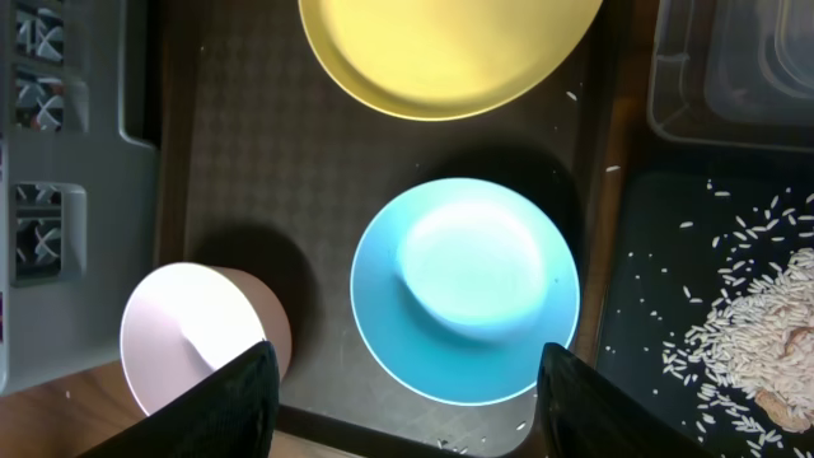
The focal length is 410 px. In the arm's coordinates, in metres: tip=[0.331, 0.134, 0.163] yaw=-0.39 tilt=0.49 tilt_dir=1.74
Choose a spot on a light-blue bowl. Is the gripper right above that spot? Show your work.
Light-blue bowl: pixel (464, 281)
Where the gripper would land: (477, 279)
Offset right in the picture ≈ -0.008 m
Offset up in the picture ≈ -0.002 m
Picture right, in the arm's axes = (cos(yaw), sin(yaw)) = (cos(-0.39), sin(-0.39)) = (0.925, -0.380)
Picture up, in the arm's axes = (-sin(yaw), cos(yaw)) = (0.380, 0.925)
Move = offset right · picture right + offset up · picture up = -0.008 · (0.925, -0.380) + (-0.002) · (0.380, 0.925) = (-0.008, 0.001) m
New position = tip + move = (0.331, 0.134) + (-0.008, 0.001) = (0.323, 0.135) m
Length of the move = √((-0.008)² + 0.001²) = 0.008 m
Lined up (within 0.02 m)? 0.008 < 0.02, so yes
